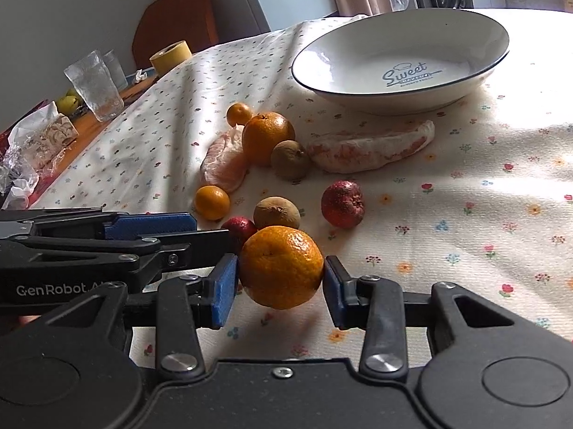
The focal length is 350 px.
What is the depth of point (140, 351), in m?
0.172
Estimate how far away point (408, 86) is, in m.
0.282
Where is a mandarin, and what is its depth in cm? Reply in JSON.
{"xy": [282, 266], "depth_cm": 12.7}
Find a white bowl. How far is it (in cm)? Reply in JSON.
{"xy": [401, 57], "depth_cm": 32.9}
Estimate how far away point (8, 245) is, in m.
0.112
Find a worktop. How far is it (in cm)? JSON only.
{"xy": [530, 197], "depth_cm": 15.8}
